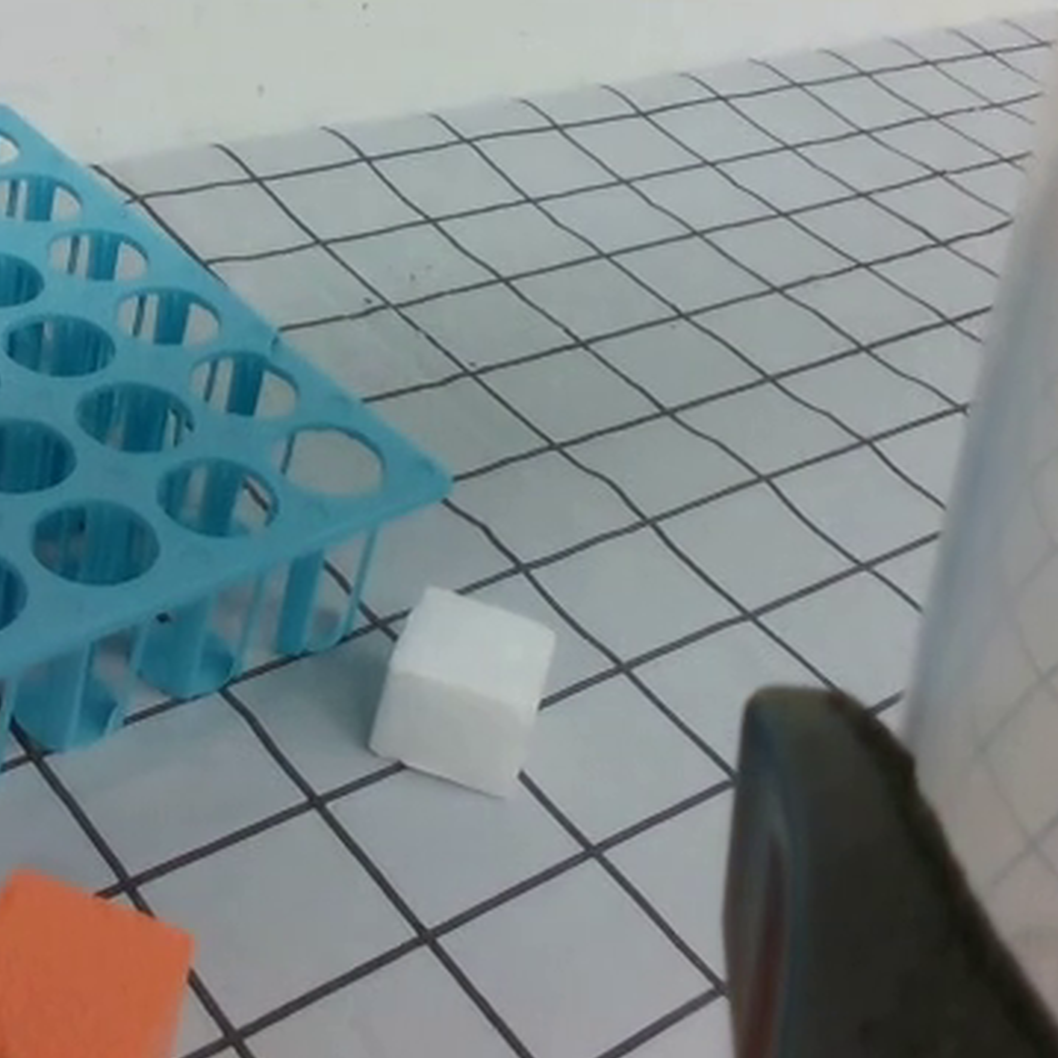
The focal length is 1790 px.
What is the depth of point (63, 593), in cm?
36.3
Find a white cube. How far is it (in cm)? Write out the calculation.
Location: (467, 667)
Opposite edges: (435, 774), (492, 604)
Apparent size = √((492 - 435)² + (774 - 604)²) = 179 px
Physical size ≈ 4.2 cm
Depth = focal length · physical size / apparent size = 1790 · 4.2 / 179 = 42.0 cm
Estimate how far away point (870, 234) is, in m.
0.705
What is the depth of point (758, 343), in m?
0.615
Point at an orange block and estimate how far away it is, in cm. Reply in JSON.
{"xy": [69, 976], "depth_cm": 30.7}
